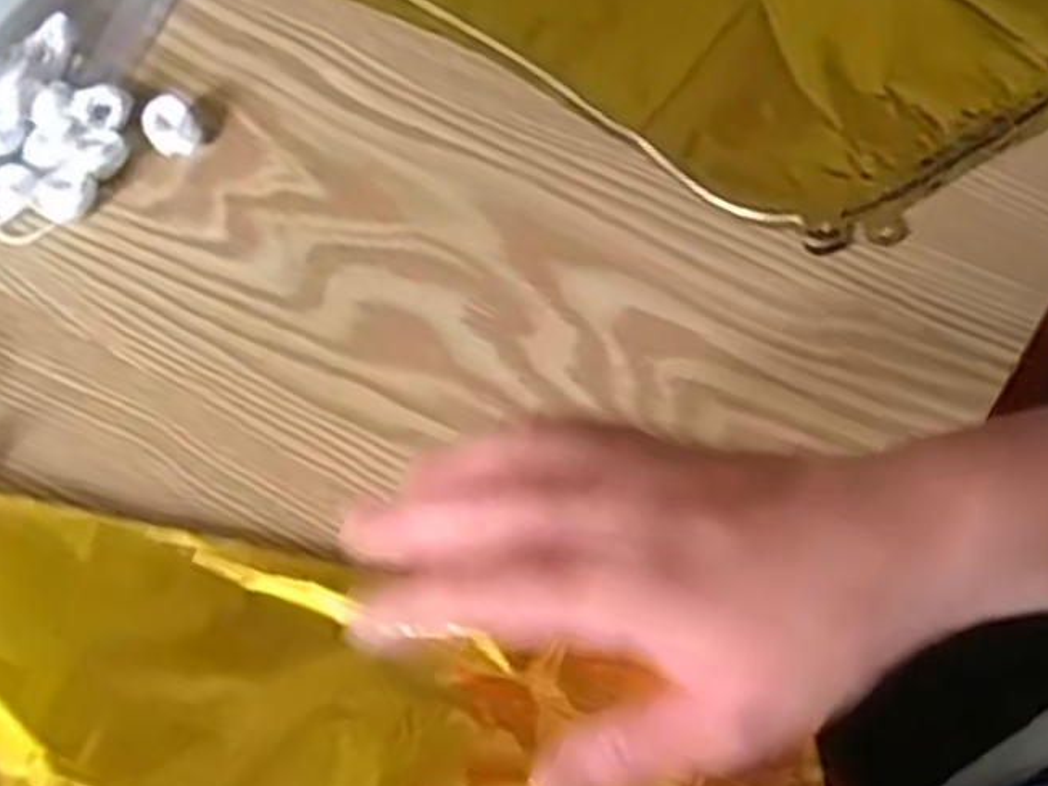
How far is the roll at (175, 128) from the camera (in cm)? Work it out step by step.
Endpoints: (172, 90), (172, 156)
Actual span ≈ 2.7 cm
Span in the image = 156 - 90 = 66 px
Focal length ≈ 1210 px
Depth = focal length * actual span / span in the image = 1210 * 2.7 / 66 = 49.5 cm
